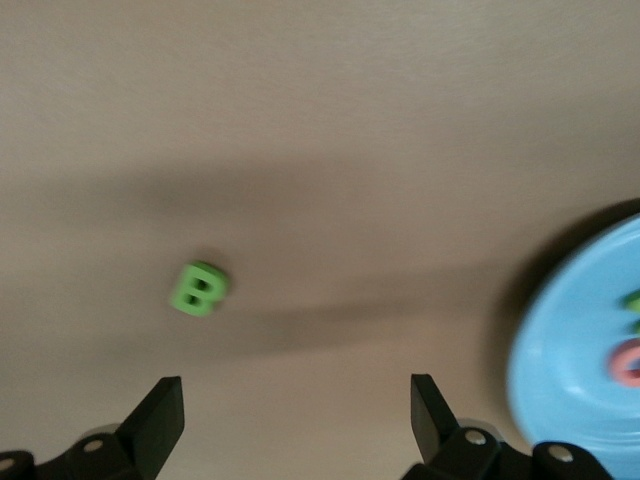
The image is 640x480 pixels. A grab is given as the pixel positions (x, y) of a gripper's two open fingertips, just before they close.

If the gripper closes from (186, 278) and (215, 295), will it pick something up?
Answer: No

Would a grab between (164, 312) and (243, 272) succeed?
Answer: Yes

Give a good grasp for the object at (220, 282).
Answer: [[166, 269], [236, 306]]

